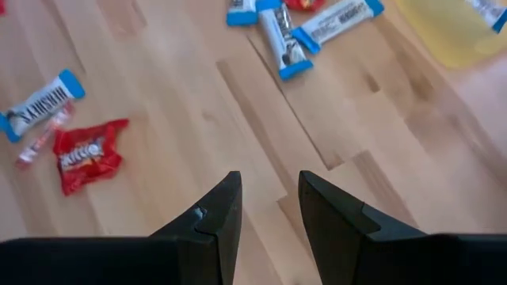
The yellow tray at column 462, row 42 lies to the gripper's right.
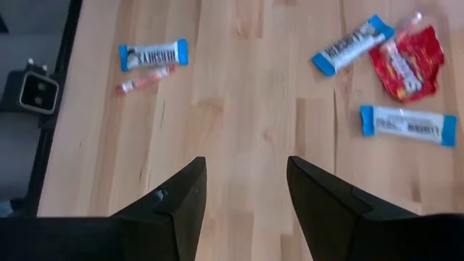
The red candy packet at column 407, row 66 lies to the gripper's right.
